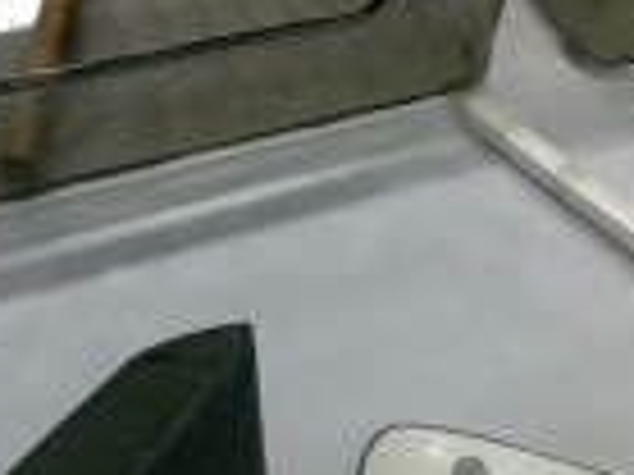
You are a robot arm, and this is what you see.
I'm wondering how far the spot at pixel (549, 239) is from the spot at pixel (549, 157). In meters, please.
roughly 0.02 m

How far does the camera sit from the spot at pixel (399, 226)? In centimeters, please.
roughly 22 cm

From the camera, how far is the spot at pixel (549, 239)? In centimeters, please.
roughly 22 cm

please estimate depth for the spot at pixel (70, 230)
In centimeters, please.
roughly 22 cm

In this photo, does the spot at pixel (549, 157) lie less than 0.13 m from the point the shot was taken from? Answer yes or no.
no

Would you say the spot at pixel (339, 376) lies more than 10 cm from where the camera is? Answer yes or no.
yes

